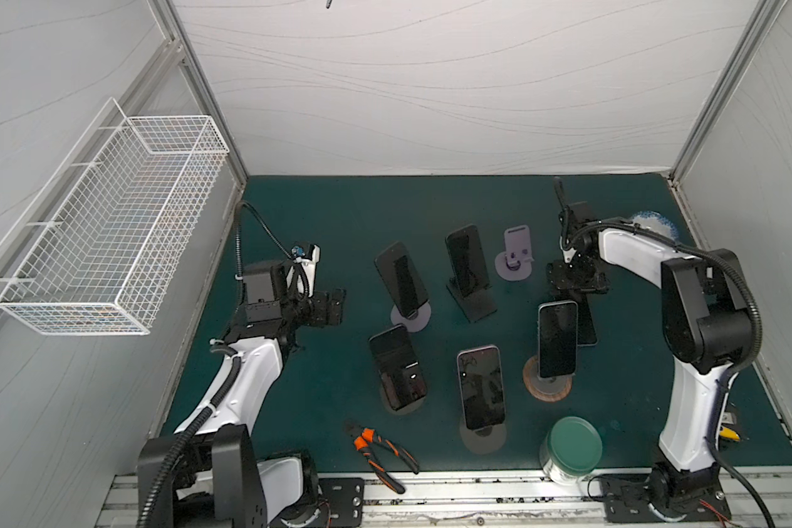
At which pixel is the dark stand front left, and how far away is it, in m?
(413, 406), 0.826 m
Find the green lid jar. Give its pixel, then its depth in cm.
(572, 444), 71.4 cm
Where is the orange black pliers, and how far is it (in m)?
(365, 438), 0.811 m
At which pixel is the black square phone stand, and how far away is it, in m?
(476, 301), 0.993 m
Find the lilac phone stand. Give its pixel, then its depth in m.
(515, 263), 1.007 m
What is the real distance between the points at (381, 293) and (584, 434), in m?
0.43
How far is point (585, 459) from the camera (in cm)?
70.1
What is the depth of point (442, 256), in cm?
90.9
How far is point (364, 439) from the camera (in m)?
0.81
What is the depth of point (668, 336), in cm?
59.1
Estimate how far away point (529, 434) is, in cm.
84.4
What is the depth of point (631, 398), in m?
0.87
